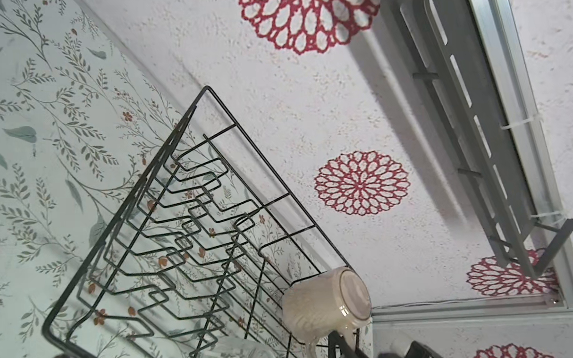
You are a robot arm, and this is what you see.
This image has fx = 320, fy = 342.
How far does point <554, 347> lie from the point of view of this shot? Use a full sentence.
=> The camera depth at point <554, 347> is 764 millimetres.
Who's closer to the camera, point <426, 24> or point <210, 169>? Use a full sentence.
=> For point <426, 24> versus point <210, 169>, closer to the camera is point <426, 24>.
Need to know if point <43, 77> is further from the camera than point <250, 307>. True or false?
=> false
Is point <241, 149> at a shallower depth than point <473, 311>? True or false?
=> true
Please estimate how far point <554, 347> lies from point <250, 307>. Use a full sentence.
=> Between point <554, 347> and point <250, 307>, the distance is 666 millimetres.
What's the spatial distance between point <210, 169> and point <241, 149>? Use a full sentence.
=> The Euclidean distance from point <210, 169> to point <241, 149> measures 92 millimetres.
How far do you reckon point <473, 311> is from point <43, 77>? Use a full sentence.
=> A string stretched from point <473, 311> to point <43, 77> would measure 996 millimetres.
